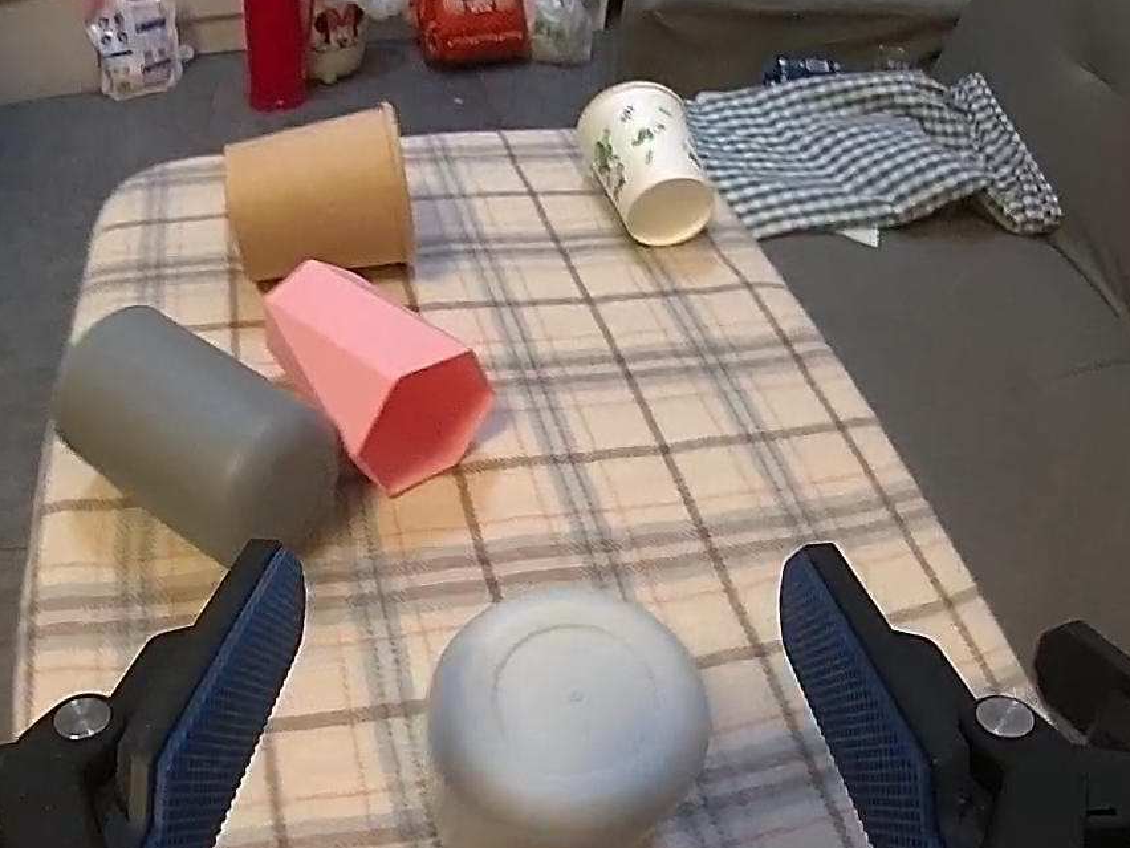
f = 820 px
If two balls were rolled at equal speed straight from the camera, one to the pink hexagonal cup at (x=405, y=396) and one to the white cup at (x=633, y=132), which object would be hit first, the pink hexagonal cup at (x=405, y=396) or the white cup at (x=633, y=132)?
The pink hexagonal cup
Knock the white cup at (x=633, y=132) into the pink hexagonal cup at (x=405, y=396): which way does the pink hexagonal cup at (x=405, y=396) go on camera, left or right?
Left
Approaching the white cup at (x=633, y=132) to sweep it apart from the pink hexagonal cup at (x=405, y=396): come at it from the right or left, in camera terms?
Left
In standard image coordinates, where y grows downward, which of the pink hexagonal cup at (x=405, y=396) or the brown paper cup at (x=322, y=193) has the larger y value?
The pink hexagonal cup
